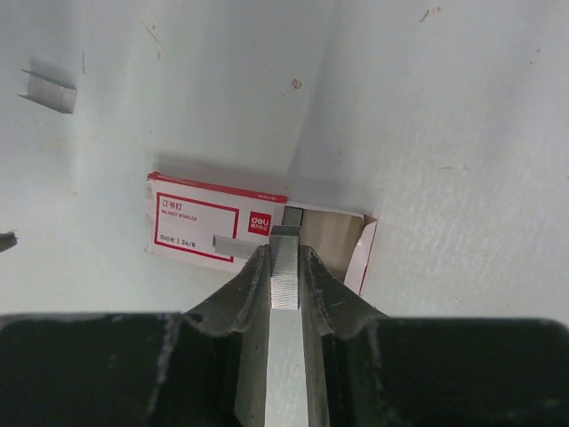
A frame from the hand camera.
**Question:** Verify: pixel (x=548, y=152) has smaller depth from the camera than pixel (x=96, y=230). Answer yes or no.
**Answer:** Yes

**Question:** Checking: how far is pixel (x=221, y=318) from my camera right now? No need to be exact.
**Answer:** About 75 millimetres

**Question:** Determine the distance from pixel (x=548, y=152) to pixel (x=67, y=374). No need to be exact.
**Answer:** About 166 millimetres

